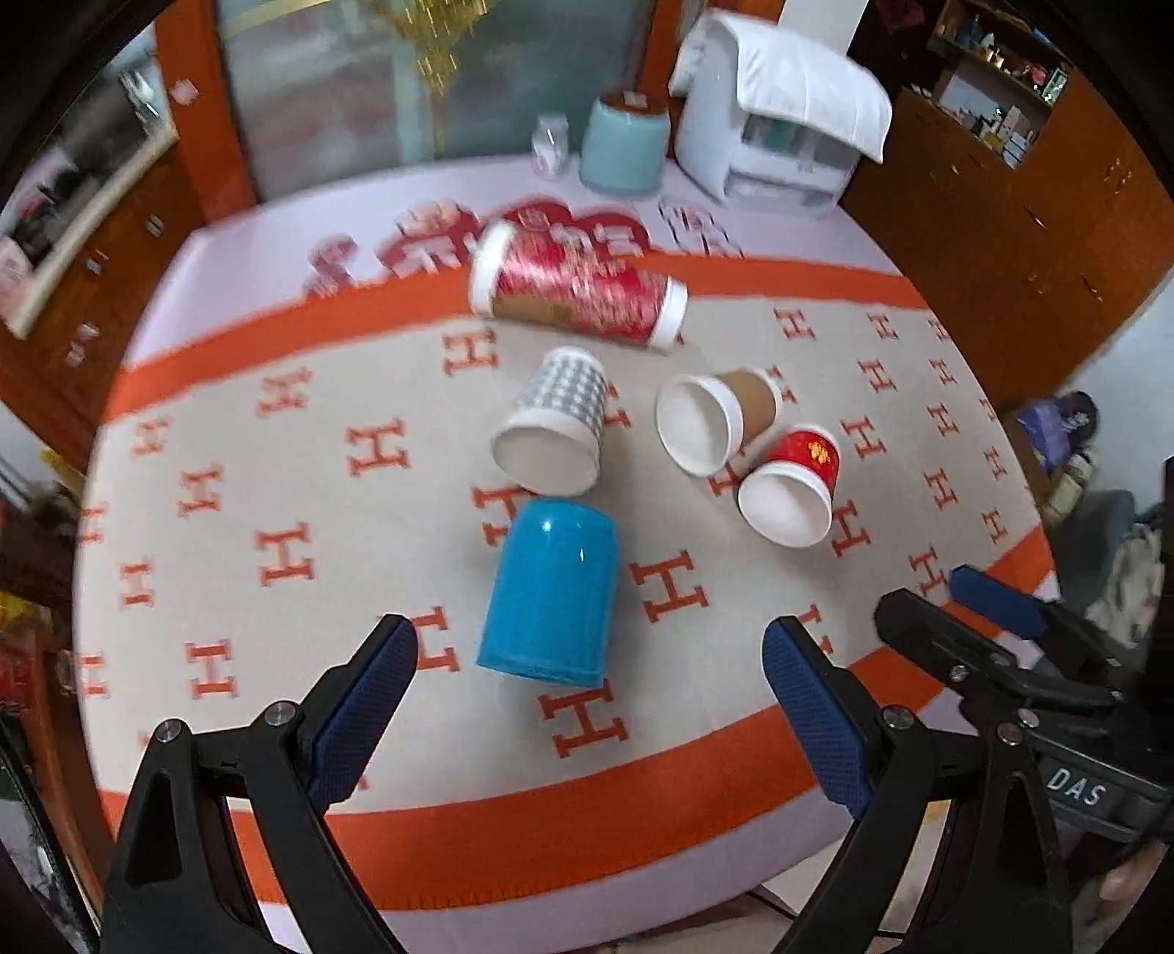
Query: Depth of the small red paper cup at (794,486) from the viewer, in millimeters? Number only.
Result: 296
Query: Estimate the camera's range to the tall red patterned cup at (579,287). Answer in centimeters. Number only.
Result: 33.3
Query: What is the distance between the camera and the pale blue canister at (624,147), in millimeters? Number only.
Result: 445
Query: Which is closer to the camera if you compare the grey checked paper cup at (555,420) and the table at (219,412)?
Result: grey checked paper cup
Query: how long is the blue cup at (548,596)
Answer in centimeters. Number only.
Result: 10.5
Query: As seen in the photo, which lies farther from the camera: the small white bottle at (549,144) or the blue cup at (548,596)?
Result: small white bottle
